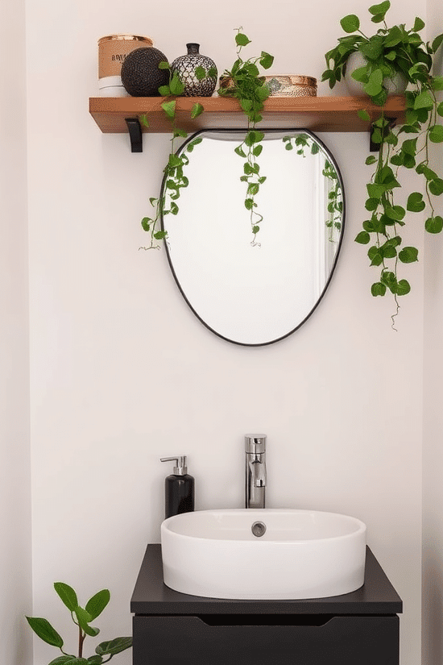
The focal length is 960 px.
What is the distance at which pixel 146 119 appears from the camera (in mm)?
2099

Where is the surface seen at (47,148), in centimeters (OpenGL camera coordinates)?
(-41, 43, -227)

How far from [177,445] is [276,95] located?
824mm

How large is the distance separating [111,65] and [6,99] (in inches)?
9.4

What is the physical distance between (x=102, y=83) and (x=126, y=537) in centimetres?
104

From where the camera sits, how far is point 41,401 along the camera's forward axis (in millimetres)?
2263

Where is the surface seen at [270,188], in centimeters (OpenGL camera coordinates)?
(11, 33, -226)

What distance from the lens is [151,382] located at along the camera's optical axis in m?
2.27

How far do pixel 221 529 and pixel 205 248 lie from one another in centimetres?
65

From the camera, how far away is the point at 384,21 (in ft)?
7.37

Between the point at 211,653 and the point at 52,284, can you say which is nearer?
the point at 211,653

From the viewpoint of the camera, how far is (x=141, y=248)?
2.27m

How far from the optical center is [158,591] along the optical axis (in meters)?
1.89

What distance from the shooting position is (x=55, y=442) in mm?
2265

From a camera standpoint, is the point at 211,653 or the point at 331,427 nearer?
the point at 211,653

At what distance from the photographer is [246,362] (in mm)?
2273

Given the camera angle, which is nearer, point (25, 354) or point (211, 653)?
point (211, 653)

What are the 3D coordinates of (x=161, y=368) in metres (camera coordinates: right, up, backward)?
(-0.14, -0.09, -2.27)

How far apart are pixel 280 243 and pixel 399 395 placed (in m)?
0.46

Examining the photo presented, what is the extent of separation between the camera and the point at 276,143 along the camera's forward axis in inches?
88.9

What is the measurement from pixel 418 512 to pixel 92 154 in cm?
114
